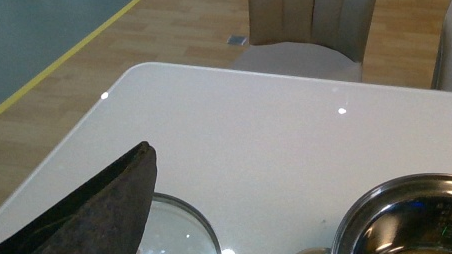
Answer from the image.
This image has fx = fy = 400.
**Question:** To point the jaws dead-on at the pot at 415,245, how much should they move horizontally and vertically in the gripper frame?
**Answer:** Right 4.7 inches; down 10.4 inches.

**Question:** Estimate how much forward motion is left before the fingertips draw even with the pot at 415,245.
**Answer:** 6.8 inches.

